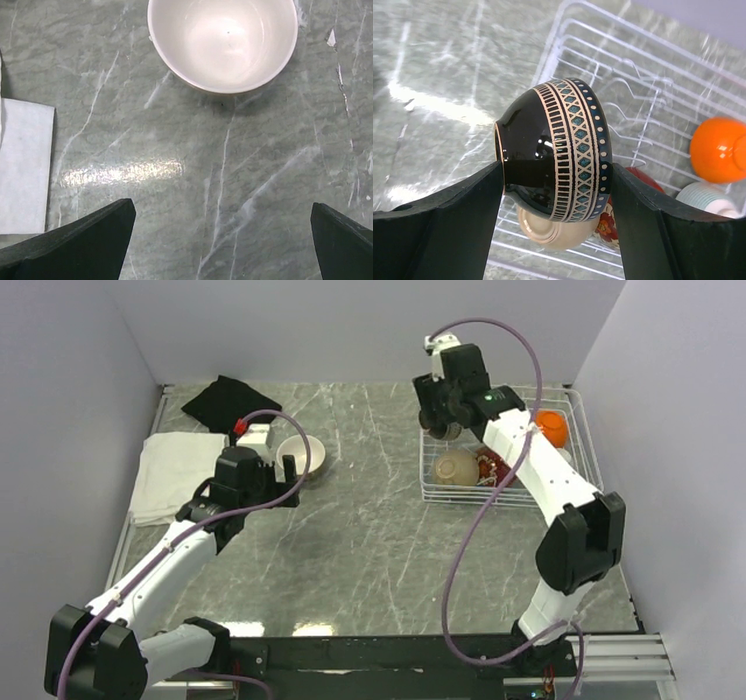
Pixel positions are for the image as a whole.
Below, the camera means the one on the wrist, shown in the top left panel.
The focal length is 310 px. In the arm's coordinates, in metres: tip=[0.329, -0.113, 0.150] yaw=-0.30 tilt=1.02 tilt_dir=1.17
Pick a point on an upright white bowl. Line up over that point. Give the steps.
Upright white bowl: pixel (224, 30)
Spot straight below the gripper: (204, 209)
Offset right in the picture ~ 0.013 m
Offset up in the picture ~ 0.165 m
Picture right, in the arm's axes = (cos(yaw), sin(yaw)) = (cos(-0.30), sin(-0.30)) = (0.955, -0.296)
Picture up, in the arm's axes = (-sin(yaw), cos(yaw)) = (0.296, 0.955)
Move = offset right * picture right + offset up * picture up = 0.013 * (0.955, -0.296) + 0.165 * (0.296, 0.955) = (0.061, 0.154) m
Goal = tip + move = (0.329, -0.113) + (0.061, 0.154) = (0.390, 0.041) m
Distance to move = sqrt(0.061**2 + 0.154**2) = 0.166 m
Lined up already (within 0.02 m)? 0.166 >= 0.02, so no
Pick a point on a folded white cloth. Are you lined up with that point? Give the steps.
Folded white cloth: pixel (12, 169)
Spot straight below the gripper: (204, 209)
Offset right in the picture ~ -0.157 m
Offset up in the picture ~ 0.029 m
Picture right, in the arm's axes = (cos(yaw), sin(yaw)) = (cos(-0.30), sin(-0.30)) = (0.955, -0.296)
Picture up, in the arm's axes = (-sin(yaw), cos(yaw)) = (0.296, 0.955)
Move = offset right * picture right + offset up * picture up = -0.157 * (0.955, -0.296) + 0.029 * (0.296, 0.955) = (-0.141, 0.074) m
Goal = tip + move = (0.329, -0.113) + (-0.141, 0.074) = (0.188, -0.039) m
Distance to move = sqrt((-0.141)**2 + 0.074**2) = 0.159 m
Lined up (within 0.02 m)? 0.159 >= 0.02, so no
